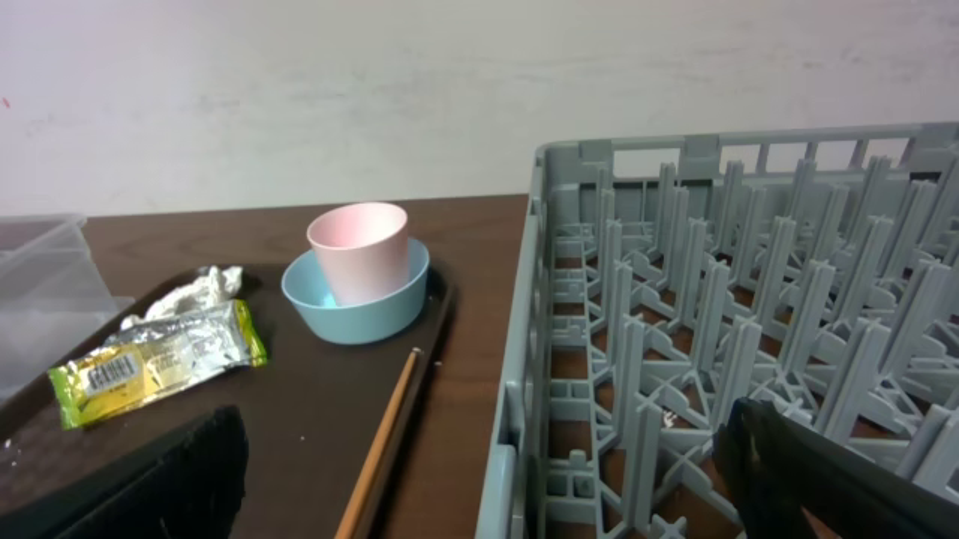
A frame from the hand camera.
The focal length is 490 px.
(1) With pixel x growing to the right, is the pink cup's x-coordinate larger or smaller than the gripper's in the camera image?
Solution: smaller
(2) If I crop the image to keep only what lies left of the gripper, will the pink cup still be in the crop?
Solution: yes
